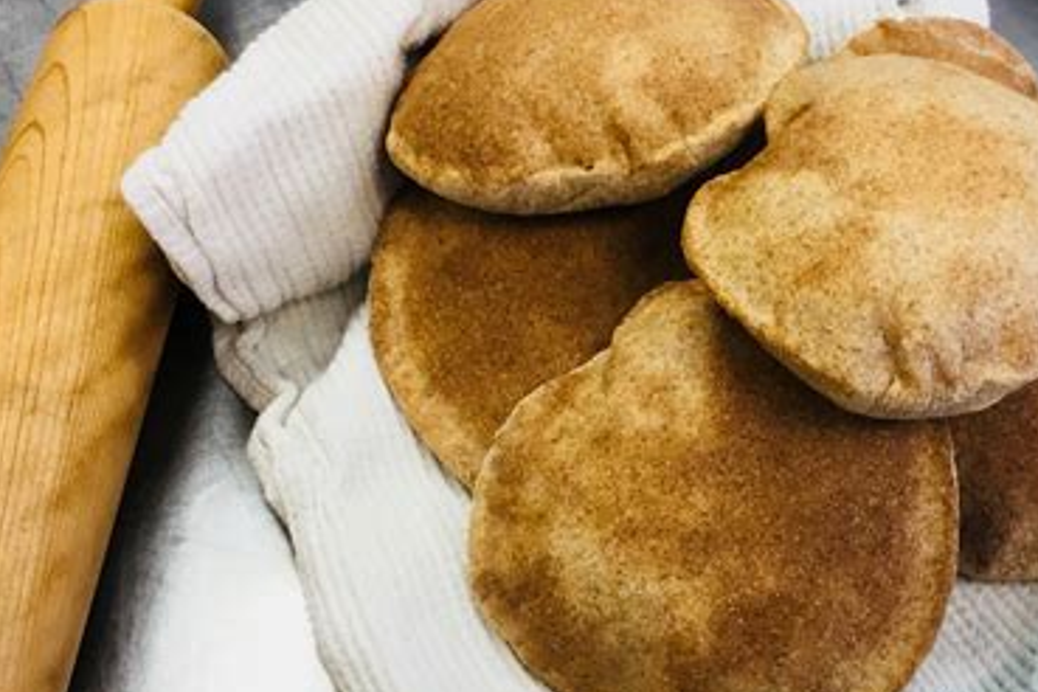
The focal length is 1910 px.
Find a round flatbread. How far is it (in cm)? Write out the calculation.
Position in the image: (713, 547)
Endpoints: (499, 434), (921, 654)
Size in the image = sqrt((921 - 499)^2 + (654 - 434)^2) = 476 px
True size ≈ 15.8 cm
Depth = focal length * true size / size in the image = 1910 * 15.8 / 476 = 63.4 cm
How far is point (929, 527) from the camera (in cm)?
64.5
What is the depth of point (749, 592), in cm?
62.3
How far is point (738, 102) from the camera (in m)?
0.680
